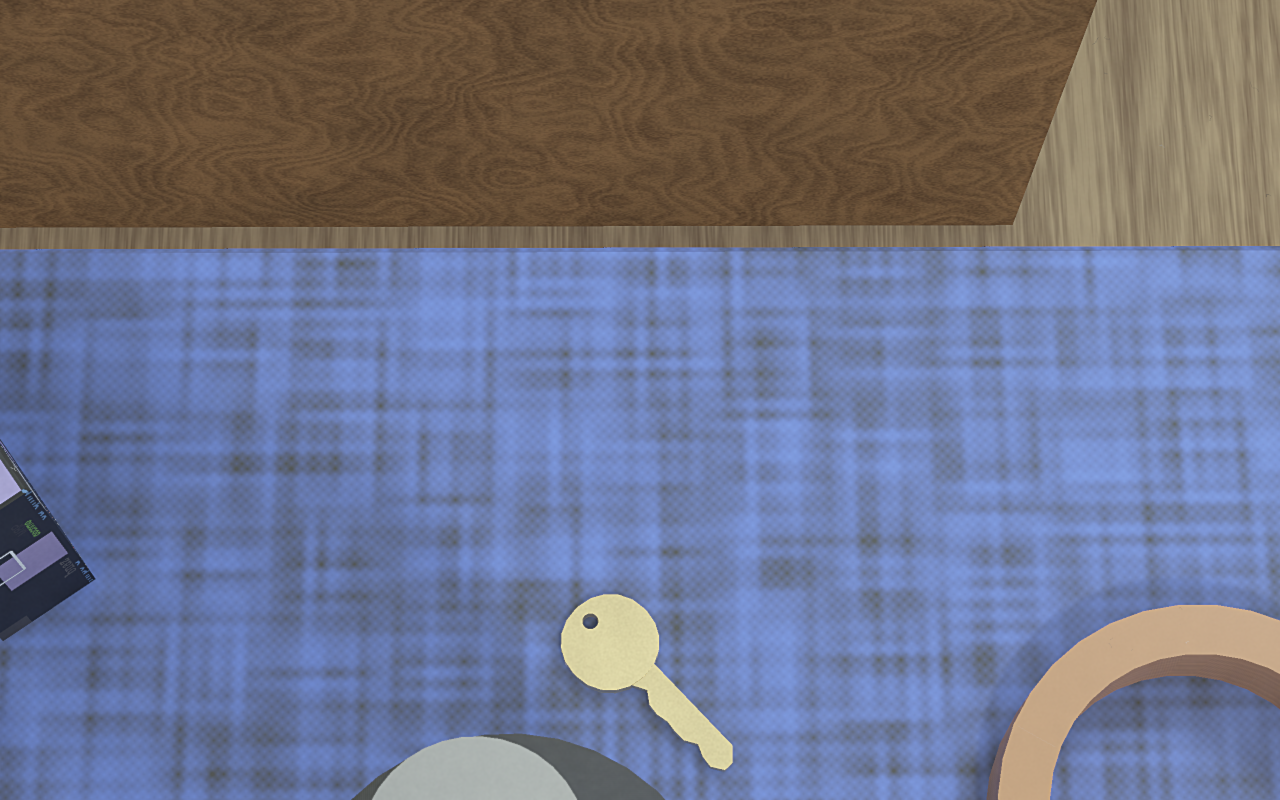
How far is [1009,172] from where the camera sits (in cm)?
156.8

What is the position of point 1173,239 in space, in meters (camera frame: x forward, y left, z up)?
(1.644, -0.324, 0.097)

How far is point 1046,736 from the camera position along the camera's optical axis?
63.9 cm

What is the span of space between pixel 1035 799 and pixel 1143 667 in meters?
0.043

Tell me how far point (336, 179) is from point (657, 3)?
0.291 m

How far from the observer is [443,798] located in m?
0.355

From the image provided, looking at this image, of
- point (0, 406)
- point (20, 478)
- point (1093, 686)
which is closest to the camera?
point (20, 478)

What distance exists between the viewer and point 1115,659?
0.645m

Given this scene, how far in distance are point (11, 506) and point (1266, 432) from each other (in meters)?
0.312

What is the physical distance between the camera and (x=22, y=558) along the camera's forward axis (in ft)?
2.063

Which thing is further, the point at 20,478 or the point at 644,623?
the point at 644,623

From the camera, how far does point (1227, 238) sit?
164.5 centimetres

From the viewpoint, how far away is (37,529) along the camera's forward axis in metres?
0.619

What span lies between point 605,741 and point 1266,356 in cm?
19.7

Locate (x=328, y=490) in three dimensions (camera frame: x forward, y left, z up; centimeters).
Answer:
(68.1, 7.8, -2.3)

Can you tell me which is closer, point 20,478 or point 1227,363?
point 20,478

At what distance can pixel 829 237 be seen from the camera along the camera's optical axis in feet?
5.389
